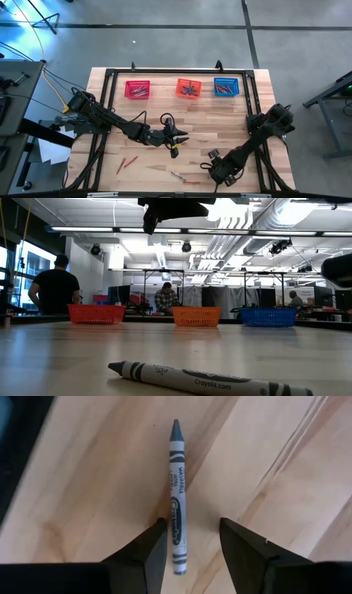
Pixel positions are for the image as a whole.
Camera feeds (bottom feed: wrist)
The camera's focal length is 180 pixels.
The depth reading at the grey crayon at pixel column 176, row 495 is 10.2 centimeters.
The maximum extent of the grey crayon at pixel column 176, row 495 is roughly 9.2 centimeters.
